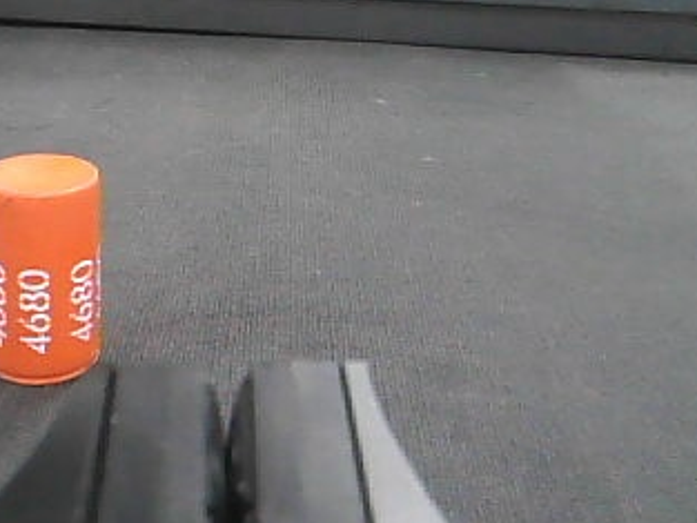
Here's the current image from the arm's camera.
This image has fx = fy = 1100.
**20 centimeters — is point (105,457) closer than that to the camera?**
yes

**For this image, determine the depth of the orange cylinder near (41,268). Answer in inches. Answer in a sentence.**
Seen from the camera, the orange cylinder near (41,268) lies at a depth of 15.6 inches.

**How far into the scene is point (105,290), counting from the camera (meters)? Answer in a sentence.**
The camera sees point (105,290) at a depth of 0.491 meters.

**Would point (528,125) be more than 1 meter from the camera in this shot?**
no

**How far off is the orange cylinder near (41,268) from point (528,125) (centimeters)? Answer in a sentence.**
Measured in 3D, the distance from point (528,125) to the orange cylinder near (41,268) is 44.2 centimeters.

